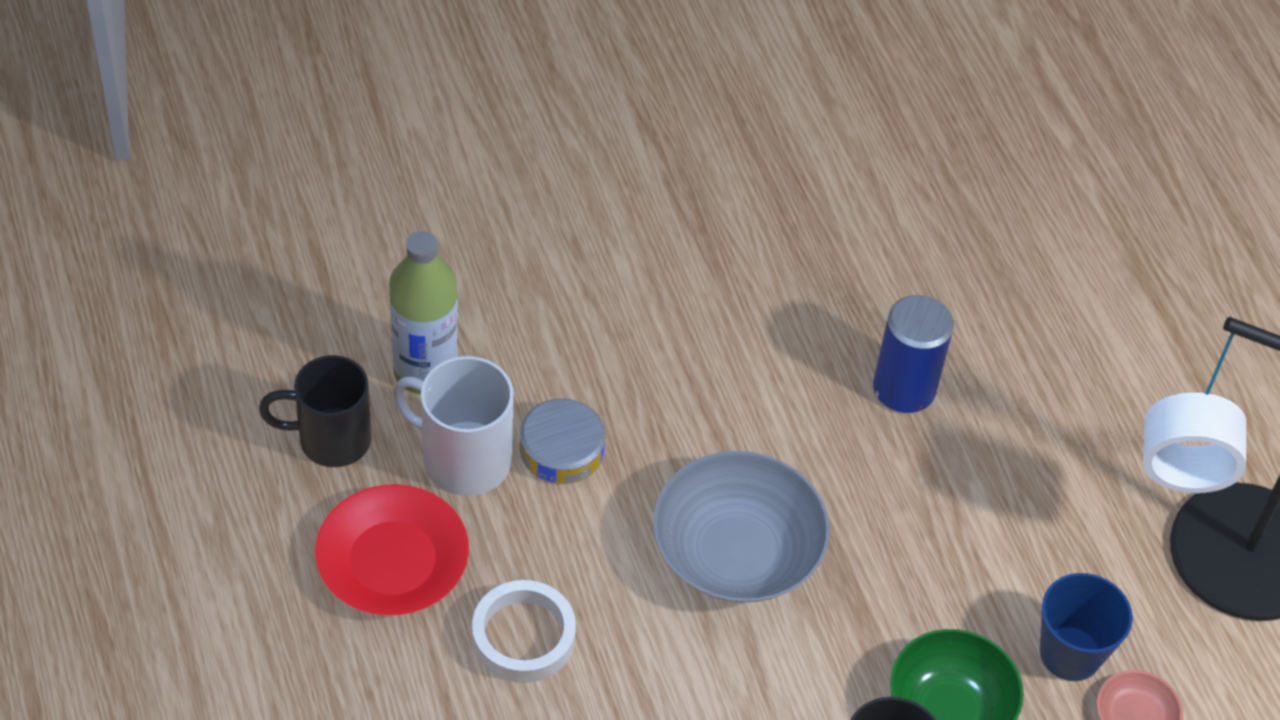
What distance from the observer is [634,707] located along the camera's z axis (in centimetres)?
229.9

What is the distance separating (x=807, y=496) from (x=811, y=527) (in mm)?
31

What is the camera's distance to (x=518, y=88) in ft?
9.00

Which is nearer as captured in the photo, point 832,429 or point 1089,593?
point 1089,593

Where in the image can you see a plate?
[392,549]

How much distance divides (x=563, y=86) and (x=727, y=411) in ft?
1.54

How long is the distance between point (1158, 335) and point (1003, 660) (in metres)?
0.46

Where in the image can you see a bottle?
(422, 310)

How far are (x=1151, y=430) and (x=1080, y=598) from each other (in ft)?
0.63

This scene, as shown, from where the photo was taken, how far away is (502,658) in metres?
2.29

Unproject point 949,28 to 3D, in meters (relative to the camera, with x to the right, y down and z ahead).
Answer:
(0.357, -0.383, 2.833)

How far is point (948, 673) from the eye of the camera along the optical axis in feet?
7.65

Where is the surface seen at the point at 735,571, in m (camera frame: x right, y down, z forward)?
(0.093, 0.206, 2.387)

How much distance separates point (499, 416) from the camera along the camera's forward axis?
2440 millimetres

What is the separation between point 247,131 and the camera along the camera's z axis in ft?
8.81

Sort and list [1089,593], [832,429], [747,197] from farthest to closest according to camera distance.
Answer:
[747,197] → [832,429] → [1089,593]

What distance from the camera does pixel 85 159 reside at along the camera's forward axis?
264.9 centimetres

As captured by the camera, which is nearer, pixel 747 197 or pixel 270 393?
pixel 270 393

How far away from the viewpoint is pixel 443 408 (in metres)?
2.44
